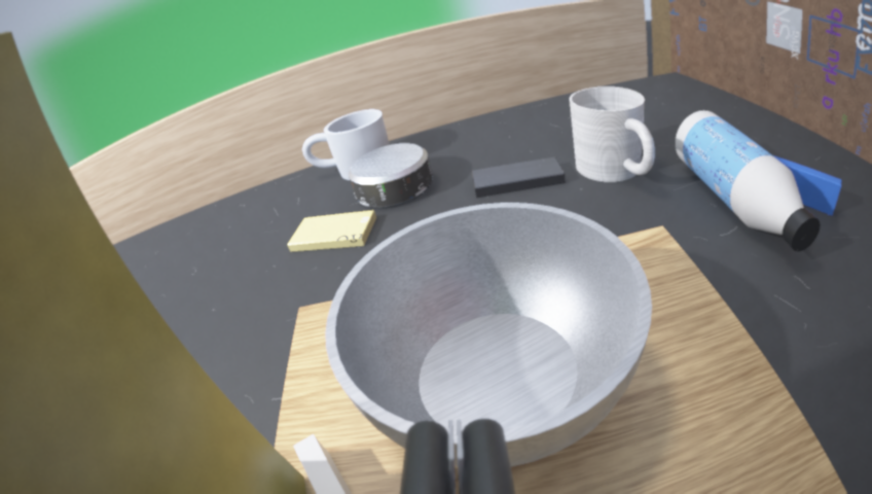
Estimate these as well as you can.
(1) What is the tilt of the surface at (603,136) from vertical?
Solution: ~2 deg
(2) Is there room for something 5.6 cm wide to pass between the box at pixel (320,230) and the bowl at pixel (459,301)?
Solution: yes
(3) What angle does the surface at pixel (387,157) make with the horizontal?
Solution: ~0 deg
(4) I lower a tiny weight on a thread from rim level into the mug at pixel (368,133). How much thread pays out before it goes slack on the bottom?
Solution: ~5.8 cm
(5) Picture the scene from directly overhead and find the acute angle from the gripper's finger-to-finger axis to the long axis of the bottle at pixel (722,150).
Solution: ~89 deg
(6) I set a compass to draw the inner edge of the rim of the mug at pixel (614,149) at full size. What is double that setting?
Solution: ~6.8 cm
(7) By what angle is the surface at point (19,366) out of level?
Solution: ~90 deg
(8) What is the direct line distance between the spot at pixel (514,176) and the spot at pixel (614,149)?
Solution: ~9.8 cm
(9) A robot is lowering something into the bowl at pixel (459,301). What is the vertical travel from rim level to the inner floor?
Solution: ~6.3 cm
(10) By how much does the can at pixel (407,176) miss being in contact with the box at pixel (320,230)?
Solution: ~1.3 cm
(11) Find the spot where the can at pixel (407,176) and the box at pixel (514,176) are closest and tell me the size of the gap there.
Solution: ~4.2 cm
